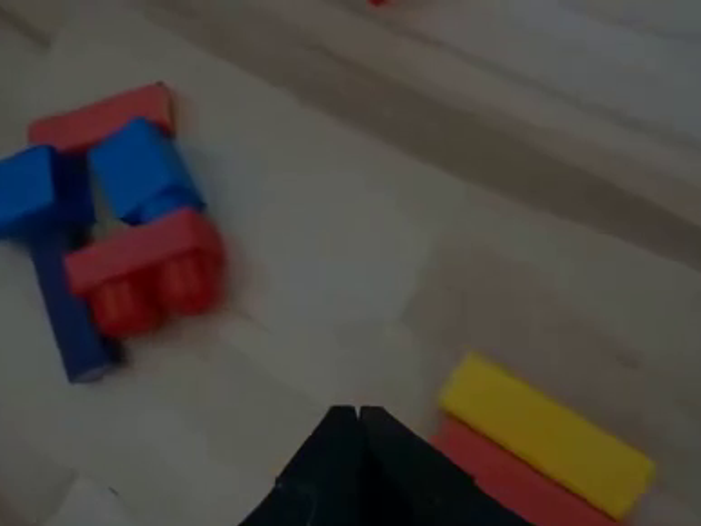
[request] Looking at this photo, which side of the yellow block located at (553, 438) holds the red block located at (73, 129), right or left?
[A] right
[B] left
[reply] [B] left
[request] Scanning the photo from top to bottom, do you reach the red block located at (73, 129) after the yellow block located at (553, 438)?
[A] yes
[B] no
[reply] [B] no
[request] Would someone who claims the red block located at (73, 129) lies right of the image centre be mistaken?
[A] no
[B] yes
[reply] [B] yes
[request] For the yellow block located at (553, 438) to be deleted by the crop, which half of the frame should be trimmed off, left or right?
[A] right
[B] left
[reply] [A] right
